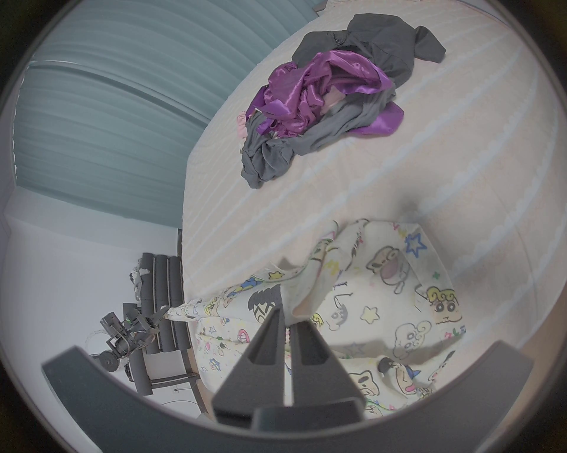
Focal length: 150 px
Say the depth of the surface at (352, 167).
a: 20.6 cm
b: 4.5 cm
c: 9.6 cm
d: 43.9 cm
a
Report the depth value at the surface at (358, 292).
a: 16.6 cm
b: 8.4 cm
a
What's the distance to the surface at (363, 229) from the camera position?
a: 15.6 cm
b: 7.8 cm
a
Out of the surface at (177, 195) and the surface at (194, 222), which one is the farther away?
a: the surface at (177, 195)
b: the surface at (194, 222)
a
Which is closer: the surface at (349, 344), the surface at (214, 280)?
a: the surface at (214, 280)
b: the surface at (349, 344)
b
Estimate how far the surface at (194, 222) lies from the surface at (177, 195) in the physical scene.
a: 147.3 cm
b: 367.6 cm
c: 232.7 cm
a
